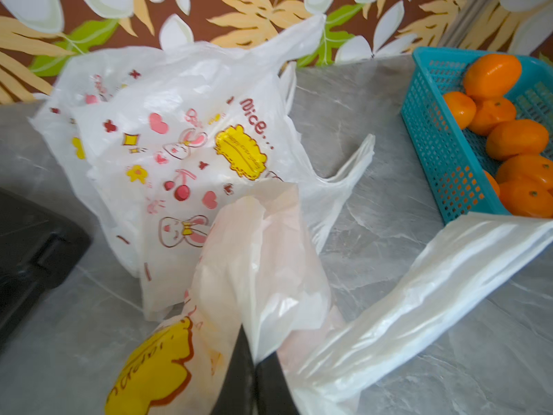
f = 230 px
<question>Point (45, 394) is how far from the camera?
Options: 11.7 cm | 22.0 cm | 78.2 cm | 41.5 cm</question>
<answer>22.0 cm</answer>
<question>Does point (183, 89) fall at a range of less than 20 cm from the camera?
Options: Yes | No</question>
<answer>No</answer>
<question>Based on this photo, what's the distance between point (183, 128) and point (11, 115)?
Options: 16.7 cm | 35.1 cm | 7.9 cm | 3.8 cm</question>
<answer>35.1 cm</answer>
